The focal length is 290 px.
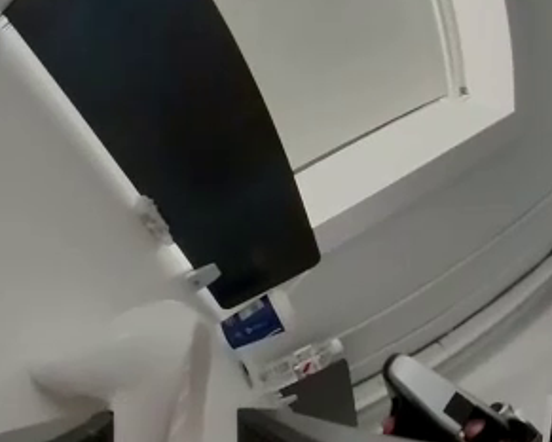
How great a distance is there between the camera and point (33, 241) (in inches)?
5.94

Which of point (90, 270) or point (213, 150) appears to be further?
point (213, 150)

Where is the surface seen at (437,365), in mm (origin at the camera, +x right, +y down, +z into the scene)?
(863, 677, 1351)

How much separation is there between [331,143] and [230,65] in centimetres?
51.8

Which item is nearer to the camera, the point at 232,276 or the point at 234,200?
the point at 234,200

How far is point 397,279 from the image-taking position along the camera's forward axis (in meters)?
0.976

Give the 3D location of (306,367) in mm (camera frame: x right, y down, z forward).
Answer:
(90, 349, 660)

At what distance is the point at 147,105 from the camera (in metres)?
0.363

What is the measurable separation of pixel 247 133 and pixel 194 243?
7.98 inches

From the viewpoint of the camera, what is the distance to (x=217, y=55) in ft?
1.232

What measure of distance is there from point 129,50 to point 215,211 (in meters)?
0.271

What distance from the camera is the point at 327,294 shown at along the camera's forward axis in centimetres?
86.5

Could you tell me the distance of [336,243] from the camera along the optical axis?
72.6 cm

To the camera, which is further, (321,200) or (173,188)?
(321,200)

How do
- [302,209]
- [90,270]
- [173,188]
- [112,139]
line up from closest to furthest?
[90,270] < [112,139] < [173,188] < [302,209]

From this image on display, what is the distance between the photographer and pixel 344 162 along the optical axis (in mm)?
852

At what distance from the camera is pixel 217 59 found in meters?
0.378

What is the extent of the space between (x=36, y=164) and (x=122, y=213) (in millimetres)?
155

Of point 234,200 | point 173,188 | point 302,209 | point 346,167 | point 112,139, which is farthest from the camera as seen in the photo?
point 346,167

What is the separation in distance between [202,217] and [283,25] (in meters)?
0.517

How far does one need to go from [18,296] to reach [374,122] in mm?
948

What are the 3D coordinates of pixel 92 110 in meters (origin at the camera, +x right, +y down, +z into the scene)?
(-0.236, -0.163, 0.334)

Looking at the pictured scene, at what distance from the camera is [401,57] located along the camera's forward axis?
2.689 feet
